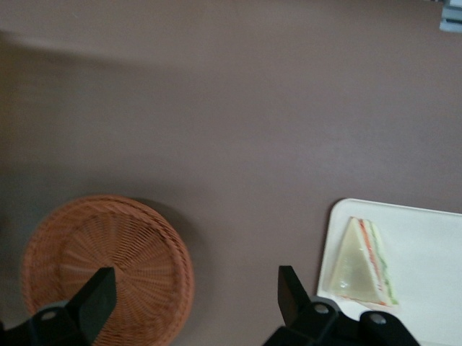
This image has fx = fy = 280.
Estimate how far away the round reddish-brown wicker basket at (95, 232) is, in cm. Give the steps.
Real size: about 28.6 cm
Edges: (22, 270), (192, 270)
Apparent size = 192 - 22 = 170 px
Depth = focal length * real size / apparent size = 280 * 28.6 / 170 = 47.1 cm
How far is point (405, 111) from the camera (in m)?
0.493
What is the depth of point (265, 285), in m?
0.517
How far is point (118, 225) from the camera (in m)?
0.500
